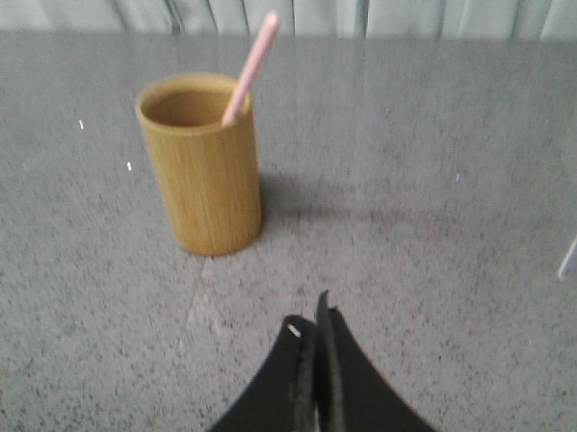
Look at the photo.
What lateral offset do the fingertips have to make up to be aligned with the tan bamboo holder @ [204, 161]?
75 millimeters left

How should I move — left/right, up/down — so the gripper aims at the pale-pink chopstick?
27 millimeters left and 74 millimeters up

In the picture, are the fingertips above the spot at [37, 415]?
Yes

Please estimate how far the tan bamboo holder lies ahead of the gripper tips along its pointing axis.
Around 227 millimeters

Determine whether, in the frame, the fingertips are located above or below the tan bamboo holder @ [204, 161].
Below

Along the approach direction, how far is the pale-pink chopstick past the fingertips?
Around 195 millimeters

